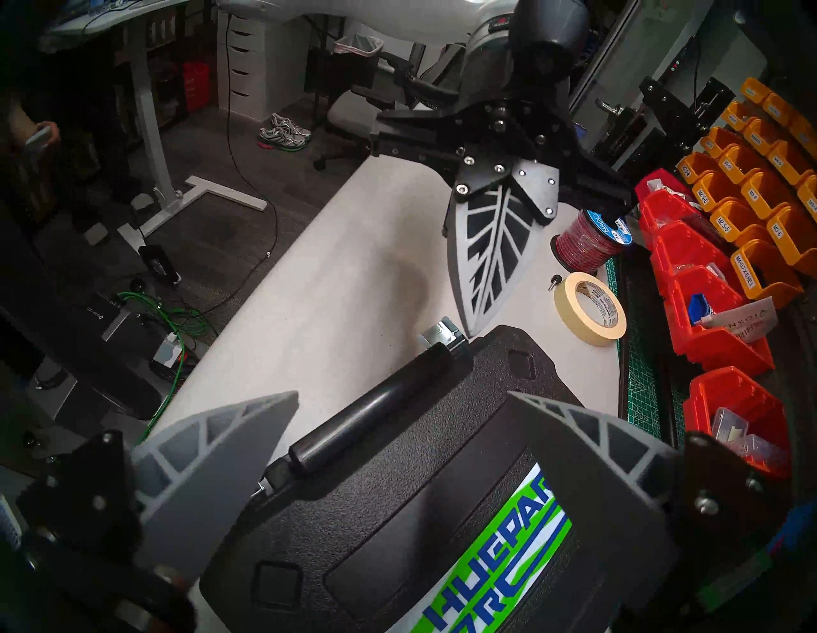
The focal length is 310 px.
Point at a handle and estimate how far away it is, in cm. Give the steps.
Location: (376, 405)
Edge pixels: (292, 466), (450, 354)
Apparent size = sqrt((450 - 292)**2 + (466 - 354)**2) = 194 px
Actual size ~ 11.5 cm
Depth = focal length * actual size / apparent size = 310 * 11.5 / 194 = 18.4 cm
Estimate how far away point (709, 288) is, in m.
0.333
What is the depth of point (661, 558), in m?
0.040
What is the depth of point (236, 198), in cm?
148.7
